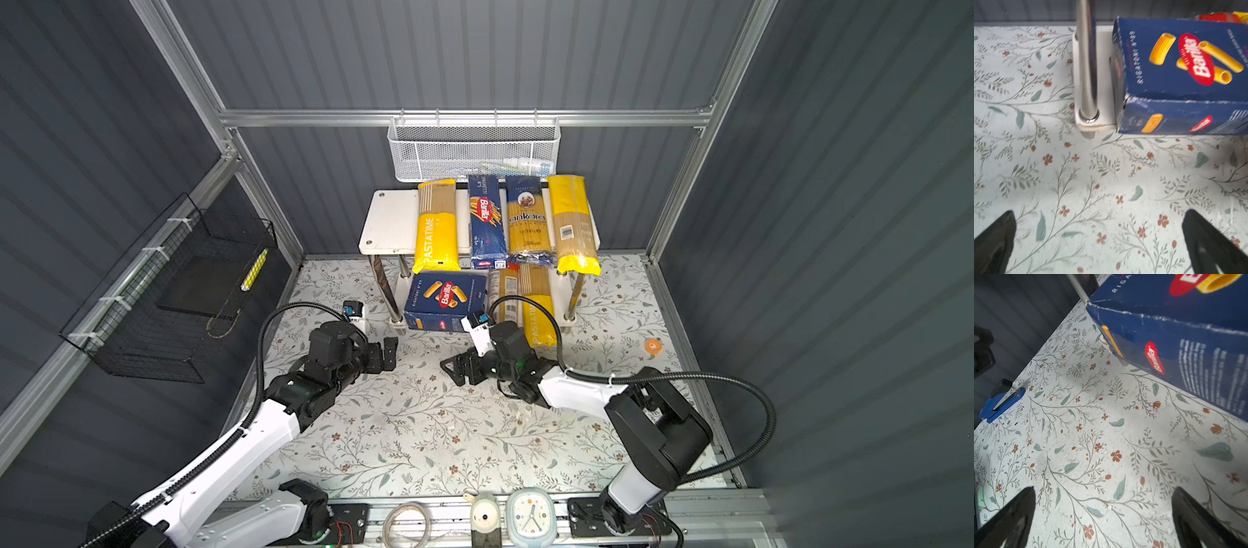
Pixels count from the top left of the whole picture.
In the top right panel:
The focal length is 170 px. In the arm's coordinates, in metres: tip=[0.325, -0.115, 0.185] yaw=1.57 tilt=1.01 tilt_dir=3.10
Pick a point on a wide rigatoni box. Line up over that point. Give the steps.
Wide rigatoni box: pixel (1198, 75)
Spot straight below the gripper: (1091, 227)
Error right in the picture ~ 0.121 m
Error up in the picture ~ 0.141 m
Picture right, in the arm's axes = (cos(yaw), sin(yaw)) = (cos(1.57), sin(1.57)) = (0.001, 1.000)
Picture up, in the arm's axes = (-sin(yaw), cos(yaw)) = (-1.000, 0.001)
Move = error right * picture right + error up * picture up = 0.121 * (0.001, 1.000) + 0.141 * (-1.000, 0.001) = (-0.141, 0.121) m
New position = tip + move = (0.325, -0.115) + (-0.141, 0.121) = (0.184, 0.006) m
Length of the move = sqrt((-0.141)**2 + 0.121**2) = 0.186 m
Lined up already (within 0.02 m)? 0.186 >= 0.02, so no
